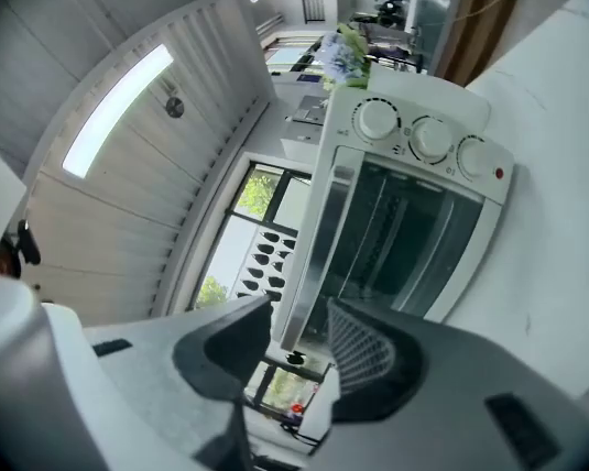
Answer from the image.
Q: How far would I have to move to get from pixel 176,203 to pixel 303,76 in a straight line? Measure in metres.
A: Around 3.4 meters, point to point.
Q: How far would I have to move to get from pixel 257,195 to pixel 195,220 in a straight line? Measure in metres.
A: Around 1.0 meters, point to point.
Q: How far would I have to move to get from pixel 433,309 to pixel 235,294 in a straight line? Measure in metres.
A: Around 2.4 meters, point to point.
Q: How far away does pixel 257,195 sit from the point where this was shot? Measure in metres.
A: Depth: 2.6 meters.
